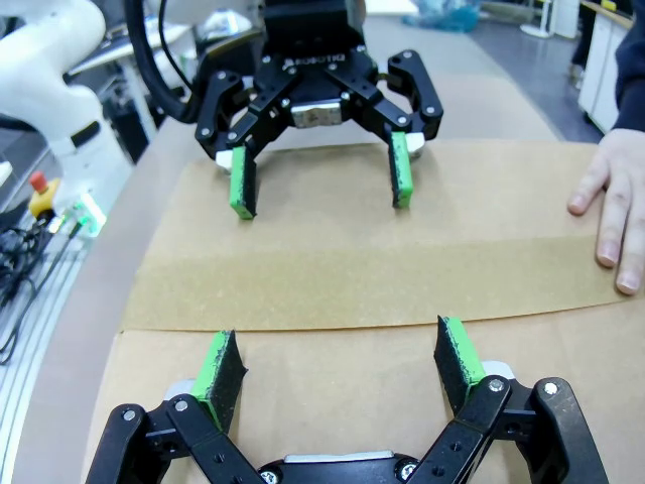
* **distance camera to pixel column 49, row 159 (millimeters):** 2493
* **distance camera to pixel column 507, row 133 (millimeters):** 441
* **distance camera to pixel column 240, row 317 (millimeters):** 167
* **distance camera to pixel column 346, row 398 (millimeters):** 132
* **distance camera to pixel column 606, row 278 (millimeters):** 160
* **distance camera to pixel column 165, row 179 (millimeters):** 432
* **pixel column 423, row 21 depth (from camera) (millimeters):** 3014
